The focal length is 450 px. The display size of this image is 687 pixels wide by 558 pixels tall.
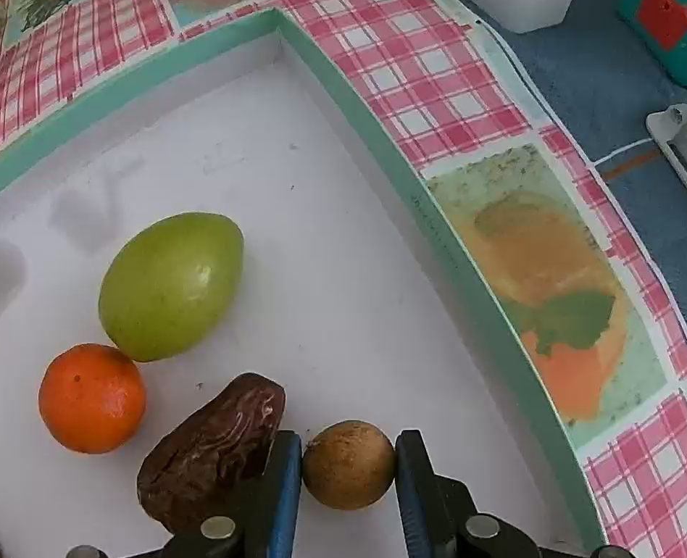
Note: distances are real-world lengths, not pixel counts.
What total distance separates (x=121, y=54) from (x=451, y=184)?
0.579 feet

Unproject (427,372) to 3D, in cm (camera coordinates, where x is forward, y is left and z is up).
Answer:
(14.0, -2.8, -3.0)

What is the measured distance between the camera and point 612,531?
0.398 ft

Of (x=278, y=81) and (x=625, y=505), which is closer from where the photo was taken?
(x=625, y=505)

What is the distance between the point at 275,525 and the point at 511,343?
3.17 inches

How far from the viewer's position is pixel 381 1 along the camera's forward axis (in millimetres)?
192

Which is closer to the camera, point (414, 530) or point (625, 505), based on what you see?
point (414, 530)

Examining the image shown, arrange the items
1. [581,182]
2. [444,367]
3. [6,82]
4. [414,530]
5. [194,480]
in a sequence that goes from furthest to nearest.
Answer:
[6,82] → [581,182] → [444,367] → [194,480] → [414,530]

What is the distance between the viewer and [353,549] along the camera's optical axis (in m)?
0.123

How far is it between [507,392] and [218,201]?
12.3 cm

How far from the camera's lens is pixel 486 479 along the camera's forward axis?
12.9cm

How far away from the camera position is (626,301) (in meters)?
0.150

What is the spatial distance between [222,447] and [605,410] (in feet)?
0.431

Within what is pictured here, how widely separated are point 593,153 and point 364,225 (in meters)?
0.112

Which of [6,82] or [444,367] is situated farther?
[6,82]

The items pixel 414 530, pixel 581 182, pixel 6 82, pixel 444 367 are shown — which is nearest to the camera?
pixel 414 530

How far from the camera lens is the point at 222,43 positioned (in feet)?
0.529

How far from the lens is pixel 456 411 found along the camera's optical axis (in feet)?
0.447

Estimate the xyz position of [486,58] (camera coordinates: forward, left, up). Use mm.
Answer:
(184, -66, 105)

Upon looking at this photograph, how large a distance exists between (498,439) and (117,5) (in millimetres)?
309

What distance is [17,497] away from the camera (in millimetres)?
128

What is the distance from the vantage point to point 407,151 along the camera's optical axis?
0.562ft

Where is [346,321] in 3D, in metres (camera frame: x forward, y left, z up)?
(0.147, -0.001, -0.014)
